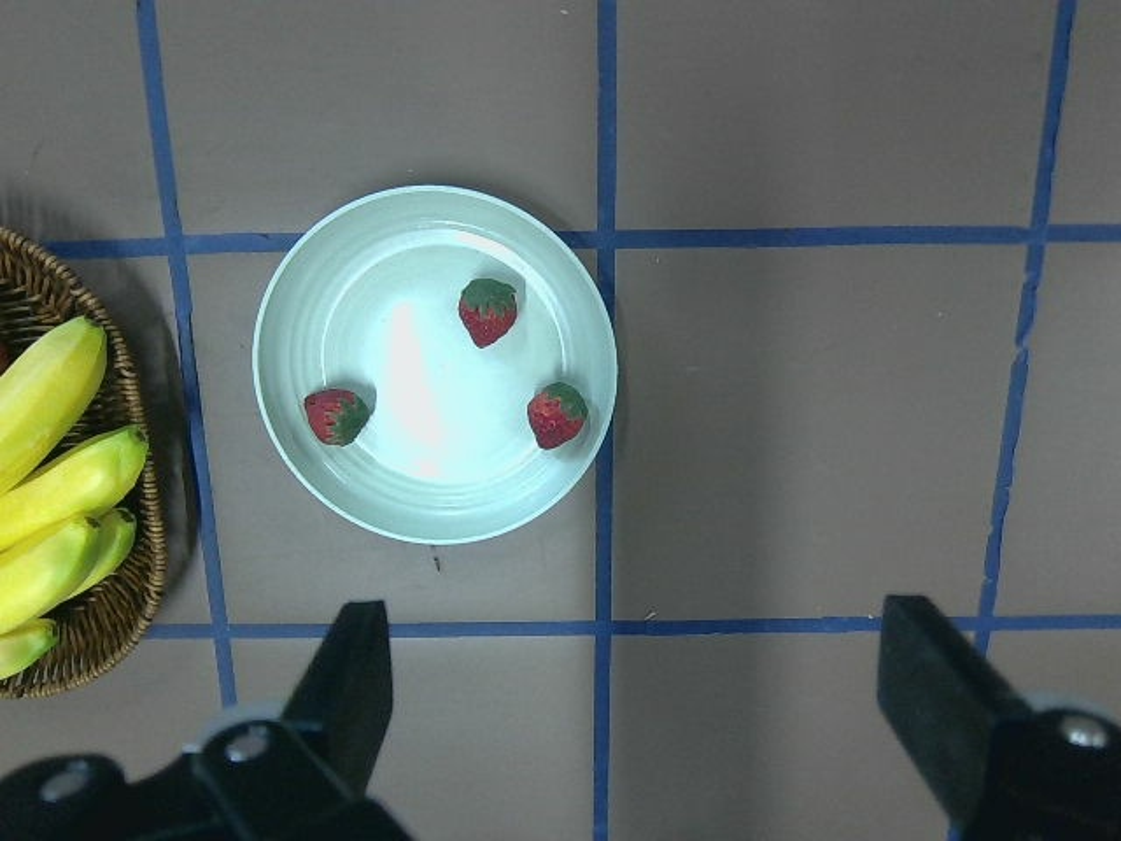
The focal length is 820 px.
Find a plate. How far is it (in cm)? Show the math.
Location: (445, 465)
Endpoints: (253, 365), (615, 365)
Apparent size = 615 − 253 = 362 px
True size ≈ 19.8 cm
Distance = focal length × true size ÷ apparent size = 820 × 19.8 ÷ 362 = 44.9 cm
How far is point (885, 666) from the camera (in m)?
0.142
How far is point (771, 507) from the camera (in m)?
0.496
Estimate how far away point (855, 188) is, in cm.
44.9
